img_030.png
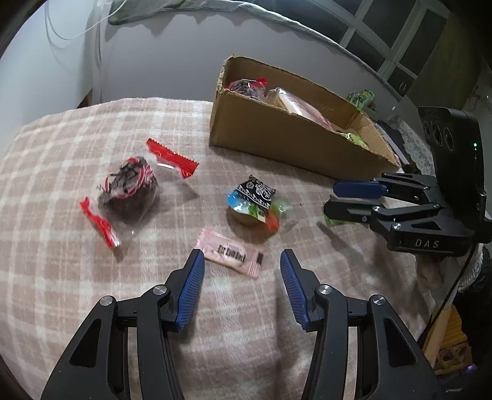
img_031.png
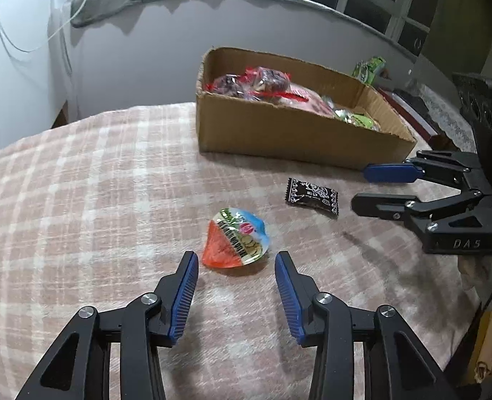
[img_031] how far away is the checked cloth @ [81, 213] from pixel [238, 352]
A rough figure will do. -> 0.16 metres
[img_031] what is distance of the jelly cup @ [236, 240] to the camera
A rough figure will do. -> 0.14 metres
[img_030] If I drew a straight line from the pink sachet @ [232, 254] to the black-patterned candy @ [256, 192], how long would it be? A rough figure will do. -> 0.05 metres
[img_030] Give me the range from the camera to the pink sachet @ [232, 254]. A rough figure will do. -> 0.13 metres
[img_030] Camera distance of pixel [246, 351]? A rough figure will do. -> 0.09 metres
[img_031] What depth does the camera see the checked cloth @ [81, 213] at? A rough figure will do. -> 0.14 metres
